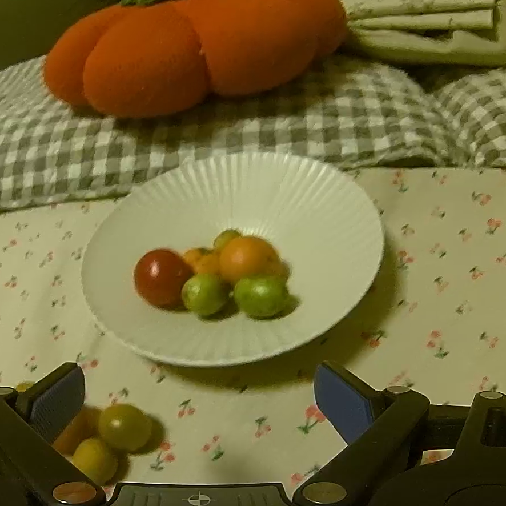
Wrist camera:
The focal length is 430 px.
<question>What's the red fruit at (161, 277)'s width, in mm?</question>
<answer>35 mm or so.</answer>
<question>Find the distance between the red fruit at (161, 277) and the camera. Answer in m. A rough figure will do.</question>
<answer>I'd say 0.27 m.</answer>
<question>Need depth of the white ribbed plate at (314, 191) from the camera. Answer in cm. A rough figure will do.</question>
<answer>Around 32 cm.</answer>
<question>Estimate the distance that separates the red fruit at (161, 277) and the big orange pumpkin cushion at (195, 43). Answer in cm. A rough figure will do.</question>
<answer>Roughly 23 cm in a straight line.</answer>
